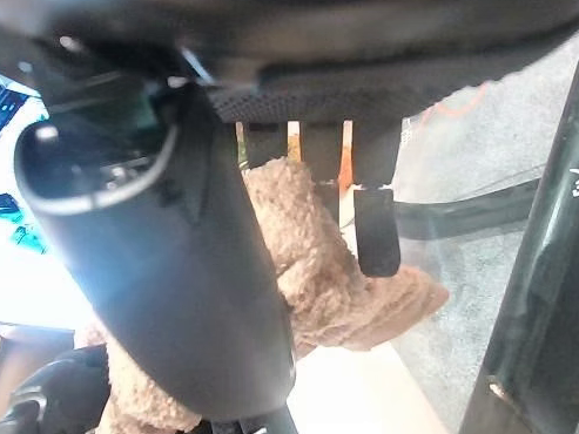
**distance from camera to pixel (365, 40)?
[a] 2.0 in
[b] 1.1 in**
a

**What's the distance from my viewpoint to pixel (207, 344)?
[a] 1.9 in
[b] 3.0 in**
b

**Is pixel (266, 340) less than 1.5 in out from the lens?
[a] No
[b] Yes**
a

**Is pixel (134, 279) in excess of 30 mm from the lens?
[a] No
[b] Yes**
b

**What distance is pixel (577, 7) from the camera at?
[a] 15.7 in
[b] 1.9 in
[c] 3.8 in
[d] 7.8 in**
b

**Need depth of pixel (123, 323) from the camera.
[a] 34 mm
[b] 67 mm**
b

